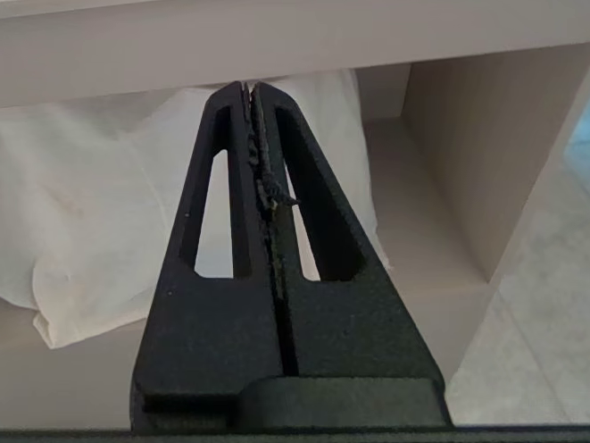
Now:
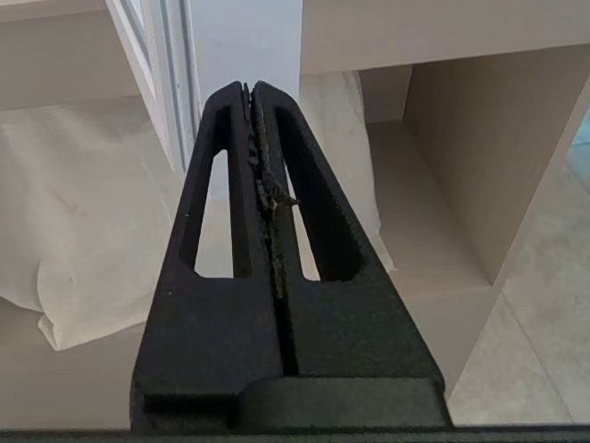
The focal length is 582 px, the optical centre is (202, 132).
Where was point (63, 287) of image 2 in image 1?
[59, 285]
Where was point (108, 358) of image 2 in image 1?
[107, 358]
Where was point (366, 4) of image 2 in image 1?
[362, 1]
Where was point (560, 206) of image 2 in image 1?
[556, 205]
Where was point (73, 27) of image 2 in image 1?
[67, 24]
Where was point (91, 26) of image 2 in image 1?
[85, 23]
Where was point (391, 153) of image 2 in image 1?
[388, 151]
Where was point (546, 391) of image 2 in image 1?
[542, 390]
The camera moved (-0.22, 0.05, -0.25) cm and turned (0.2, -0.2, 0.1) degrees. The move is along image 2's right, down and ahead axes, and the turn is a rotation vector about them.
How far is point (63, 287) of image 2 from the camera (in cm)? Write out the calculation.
Same point in image 1: (59, 285)
Lens distortion: small
Corrected for the turn = (59, 285) rotated by (-0.2, 0.2, -0.1) degrees = (61, 287)
Disparity in x = 61 - 63 = -2 px, too small to triangulate
Depth ≈ 74.8 cm
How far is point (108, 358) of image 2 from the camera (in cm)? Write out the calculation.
Same point in image 1: (107, 358)
Lens distortion: small
Corrected for the turn = (107, 358) rotated by (-0.2, 0.2, -0.1) degrees = (109, 360)
Disparity in y = 360 - 358 = 2 px, too small to triangulate
Depth ≈ 78.9 cm
